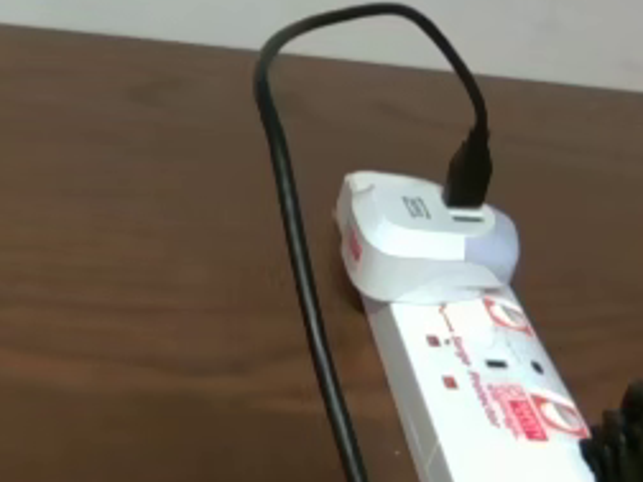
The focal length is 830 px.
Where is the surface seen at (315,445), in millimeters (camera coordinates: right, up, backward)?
(-4, -75, -320)

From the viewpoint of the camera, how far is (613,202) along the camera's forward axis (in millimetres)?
548

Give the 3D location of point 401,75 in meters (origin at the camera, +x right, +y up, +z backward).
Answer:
(0.059, 0.128, -0.647)

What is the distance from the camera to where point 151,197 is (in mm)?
423

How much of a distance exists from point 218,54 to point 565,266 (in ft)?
0.93

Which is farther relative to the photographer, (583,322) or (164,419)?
(583,322)

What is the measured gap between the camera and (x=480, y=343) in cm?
35.6

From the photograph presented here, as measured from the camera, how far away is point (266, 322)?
1.209 feet

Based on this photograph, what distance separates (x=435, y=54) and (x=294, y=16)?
0.12 meters

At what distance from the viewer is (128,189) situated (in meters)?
0.42

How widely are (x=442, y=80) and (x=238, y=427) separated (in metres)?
0.40

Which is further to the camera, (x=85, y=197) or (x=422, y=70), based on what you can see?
(x=422, y=70)

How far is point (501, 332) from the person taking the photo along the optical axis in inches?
14.31

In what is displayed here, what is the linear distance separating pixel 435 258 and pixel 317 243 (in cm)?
8.7

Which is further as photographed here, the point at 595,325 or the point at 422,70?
the point at 422,70

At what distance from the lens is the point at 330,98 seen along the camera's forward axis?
0.59m

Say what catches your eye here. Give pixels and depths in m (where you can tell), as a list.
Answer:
- white plug [422,233]: 0.360 m
- black charger [289,225]
- socket [486,391]: 0.333 m

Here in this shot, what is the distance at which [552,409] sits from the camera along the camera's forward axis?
0.33 meters
